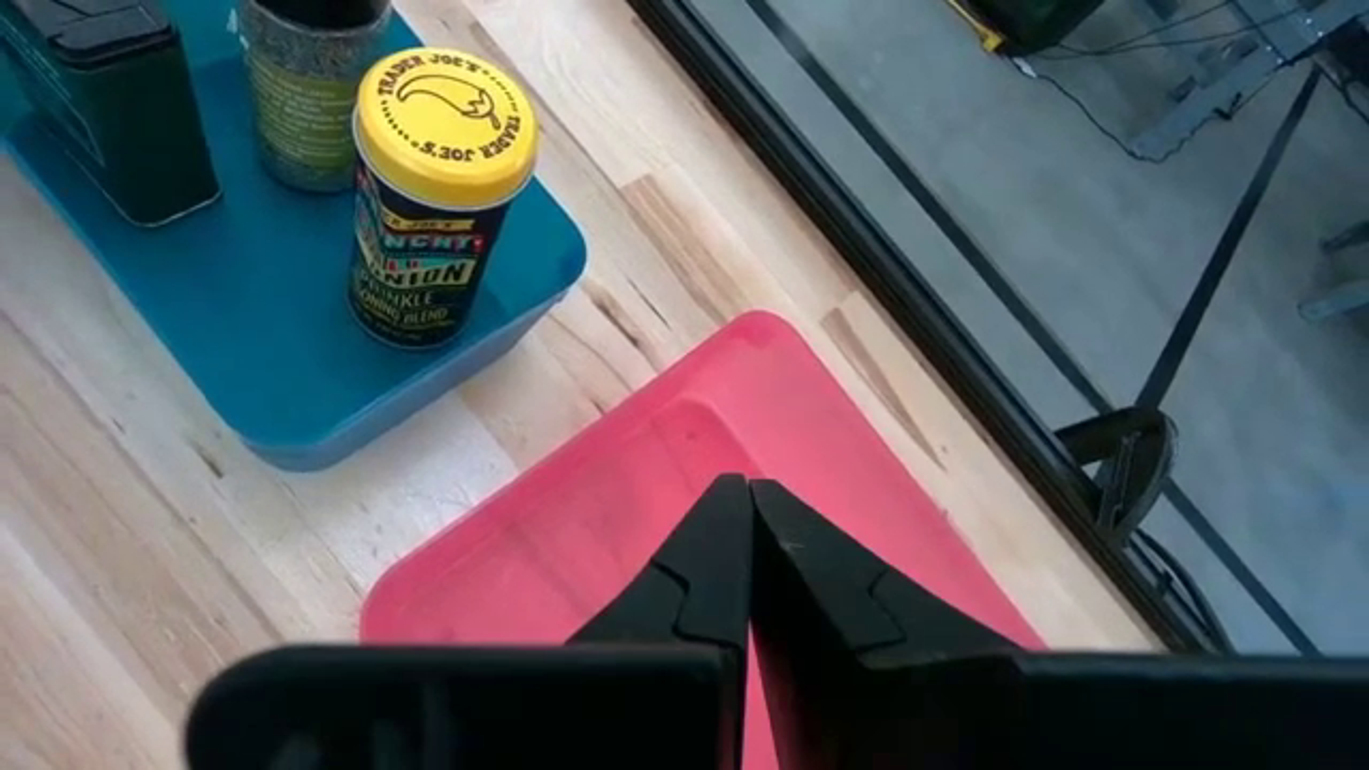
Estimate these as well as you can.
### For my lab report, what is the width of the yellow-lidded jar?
47 mm.

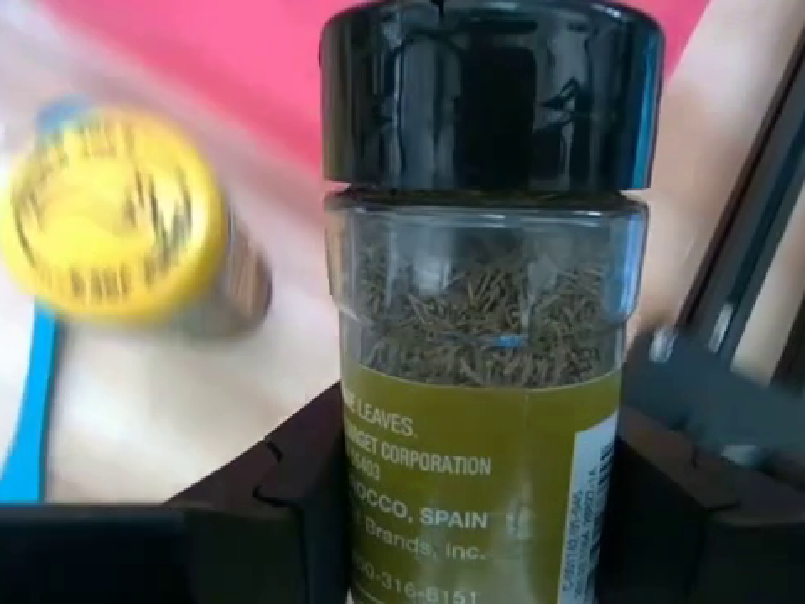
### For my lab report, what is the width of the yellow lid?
46 mm.

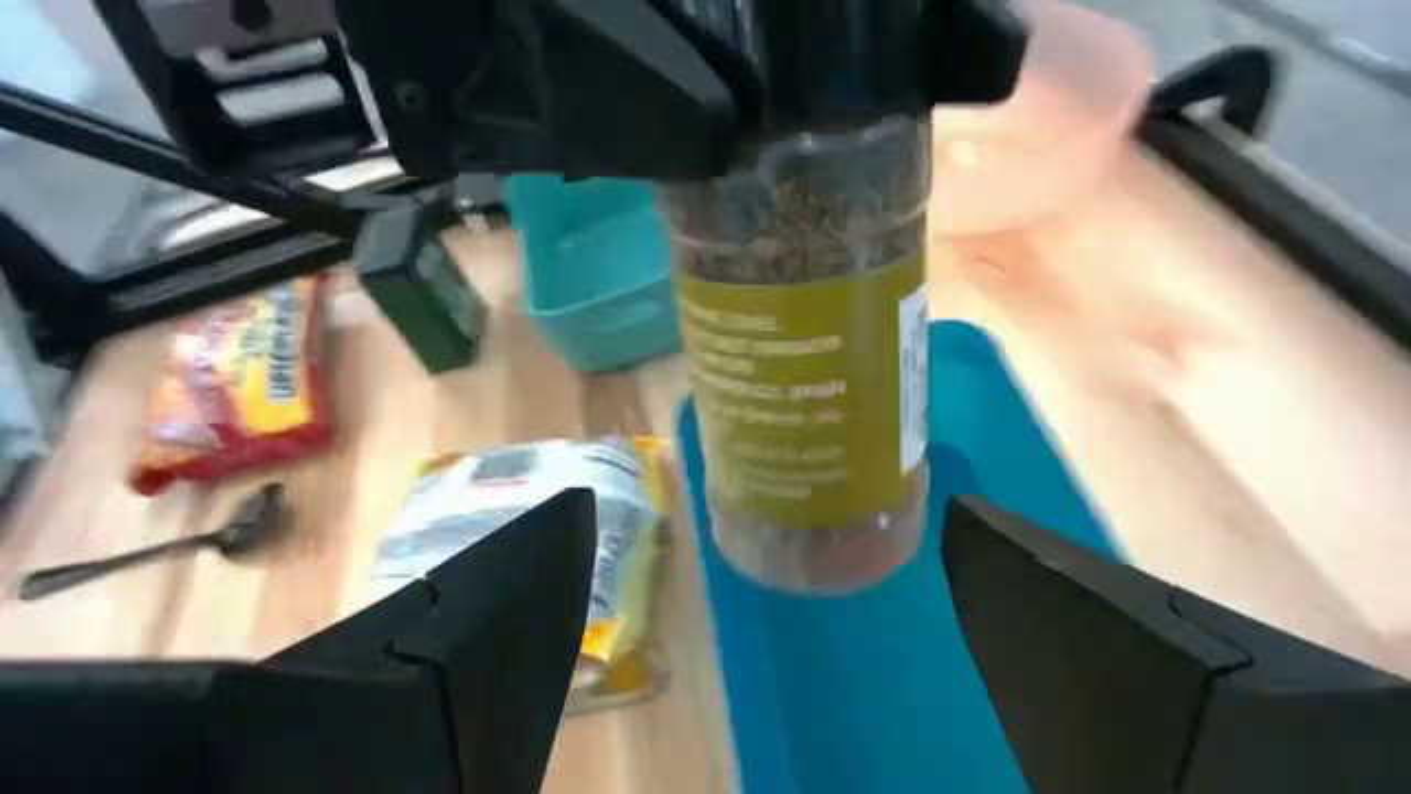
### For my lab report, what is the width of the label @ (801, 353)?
40 mm.

